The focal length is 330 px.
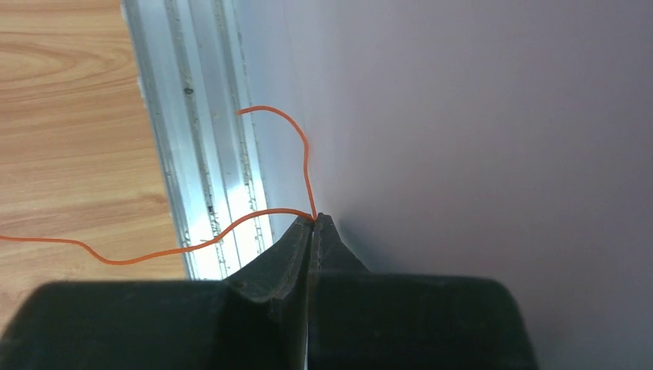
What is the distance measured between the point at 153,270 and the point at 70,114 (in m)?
0.14

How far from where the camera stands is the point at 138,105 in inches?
10.09

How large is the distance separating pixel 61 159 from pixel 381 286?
29.4 centimetres

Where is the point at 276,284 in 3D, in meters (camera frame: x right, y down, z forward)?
(-0.010, 0.023, 0.074)

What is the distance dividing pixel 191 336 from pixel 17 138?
0.964ft

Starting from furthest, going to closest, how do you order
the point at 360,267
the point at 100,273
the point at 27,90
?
the point at 100,273, the point at 27,90, the point at 360,267

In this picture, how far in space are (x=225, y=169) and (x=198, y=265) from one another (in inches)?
3.53

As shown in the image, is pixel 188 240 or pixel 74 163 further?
pixel 188 240

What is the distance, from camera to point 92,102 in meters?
0.25

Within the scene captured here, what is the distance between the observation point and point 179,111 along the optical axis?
276mm

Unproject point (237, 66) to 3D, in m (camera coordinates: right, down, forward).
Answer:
(-0.075, -0.102, 0.288)

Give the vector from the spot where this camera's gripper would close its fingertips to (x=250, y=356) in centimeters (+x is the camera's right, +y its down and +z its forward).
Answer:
(-0.5, 0.9, -9.9)

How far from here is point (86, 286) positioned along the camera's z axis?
34mm

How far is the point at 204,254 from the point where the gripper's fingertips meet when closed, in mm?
186

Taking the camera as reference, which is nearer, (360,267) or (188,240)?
(360,267)

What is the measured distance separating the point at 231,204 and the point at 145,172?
0.251 feet

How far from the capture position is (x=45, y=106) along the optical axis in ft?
0.78

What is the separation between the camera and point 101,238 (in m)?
0.26

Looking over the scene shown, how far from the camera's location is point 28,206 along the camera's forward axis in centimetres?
24.3

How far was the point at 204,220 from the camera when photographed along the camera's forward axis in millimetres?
296

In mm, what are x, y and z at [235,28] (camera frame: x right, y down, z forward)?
(-76, -133, 282)

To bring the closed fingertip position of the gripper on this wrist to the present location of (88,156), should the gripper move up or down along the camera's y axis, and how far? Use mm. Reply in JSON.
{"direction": "up", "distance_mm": 38}

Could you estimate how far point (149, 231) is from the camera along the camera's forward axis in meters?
0.27

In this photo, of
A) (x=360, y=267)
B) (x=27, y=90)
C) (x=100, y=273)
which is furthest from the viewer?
(x=100, y=273)

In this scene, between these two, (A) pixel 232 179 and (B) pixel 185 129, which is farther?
(A) pixel 232 179

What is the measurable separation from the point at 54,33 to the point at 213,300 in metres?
0.29

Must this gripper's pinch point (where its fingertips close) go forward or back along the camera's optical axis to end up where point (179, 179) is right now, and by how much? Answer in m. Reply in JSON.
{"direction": "forward", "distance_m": 0.132}
